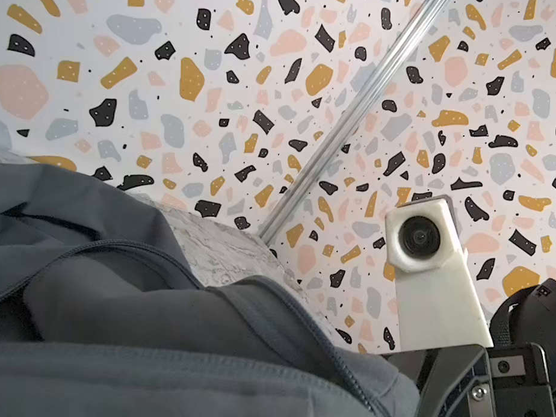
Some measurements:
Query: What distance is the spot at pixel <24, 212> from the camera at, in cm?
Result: The camera is 37.4 cm from the spot at pixel <24, 212>.
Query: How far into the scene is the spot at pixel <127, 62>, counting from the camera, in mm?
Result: Roughly 647 mm from the viewpoint.
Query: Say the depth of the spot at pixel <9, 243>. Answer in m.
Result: It's roughly 0.353 m from the lens.
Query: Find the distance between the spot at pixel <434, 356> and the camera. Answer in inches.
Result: It's roughly 6.8 in from the lens.
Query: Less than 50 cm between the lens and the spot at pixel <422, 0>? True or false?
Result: False.
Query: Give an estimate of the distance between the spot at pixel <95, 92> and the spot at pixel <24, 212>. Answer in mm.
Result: Roughly 314 mm.
